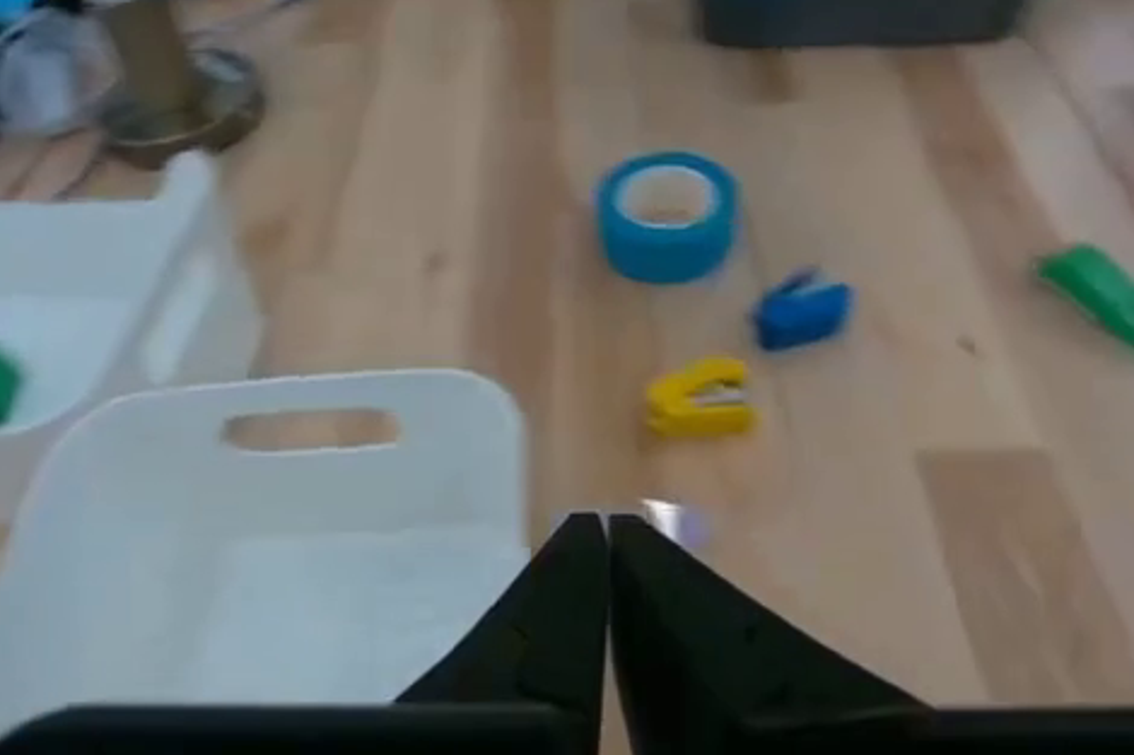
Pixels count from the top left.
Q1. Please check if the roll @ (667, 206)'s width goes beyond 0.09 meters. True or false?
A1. false

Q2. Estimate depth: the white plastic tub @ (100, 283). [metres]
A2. 0.366 meters

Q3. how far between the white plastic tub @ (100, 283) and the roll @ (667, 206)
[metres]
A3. 0.266 meters

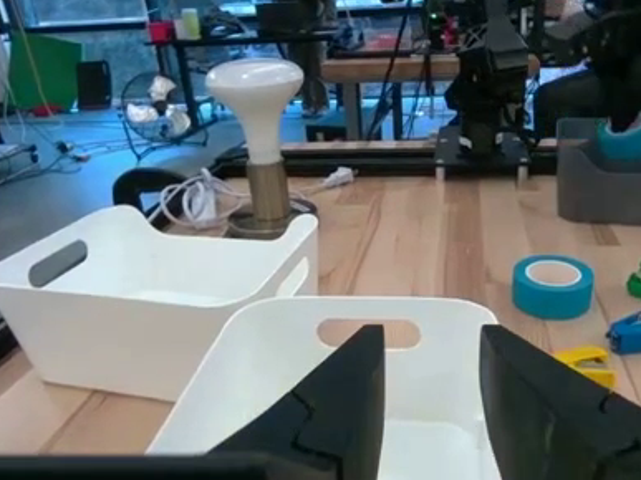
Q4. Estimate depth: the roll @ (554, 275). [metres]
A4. 0.421 meters

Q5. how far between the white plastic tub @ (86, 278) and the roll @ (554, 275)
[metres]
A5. 0.367 meters

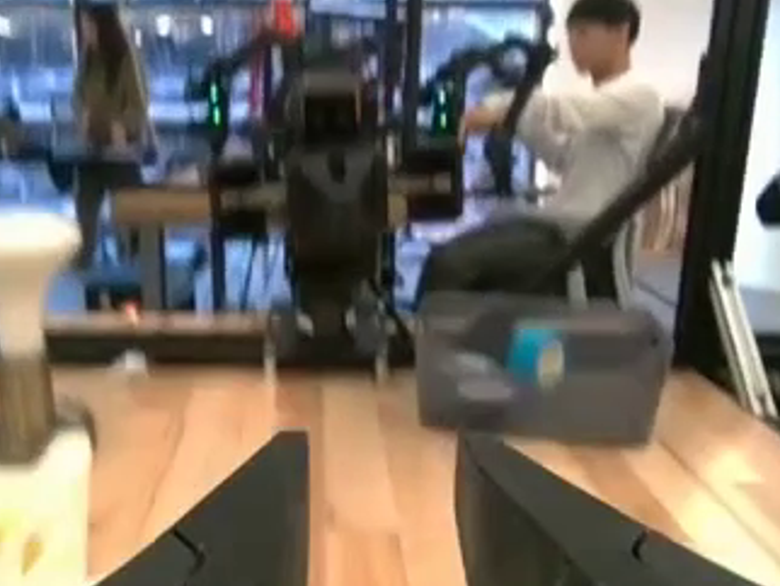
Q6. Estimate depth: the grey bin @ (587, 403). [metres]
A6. 0.595 meters

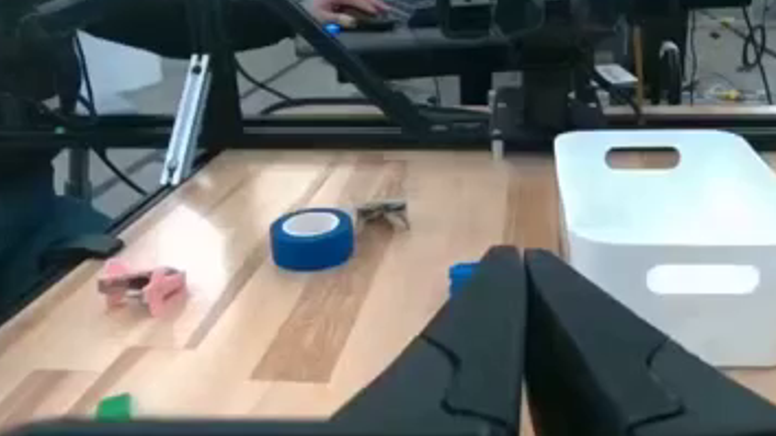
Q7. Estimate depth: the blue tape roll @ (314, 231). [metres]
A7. 0.535 meters

